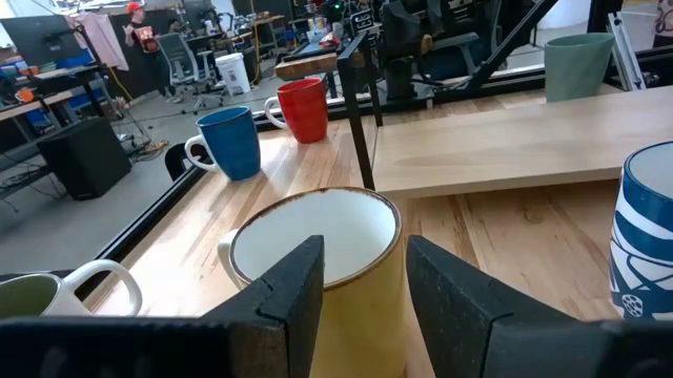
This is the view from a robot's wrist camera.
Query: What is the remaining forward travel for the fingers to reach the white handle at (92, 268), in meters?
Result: about 0.136 meters
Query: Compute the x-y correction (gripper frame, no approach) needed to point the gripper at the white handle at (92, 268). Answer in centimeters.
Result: 20.9 centimeters to the left; 9.5 centimeters down
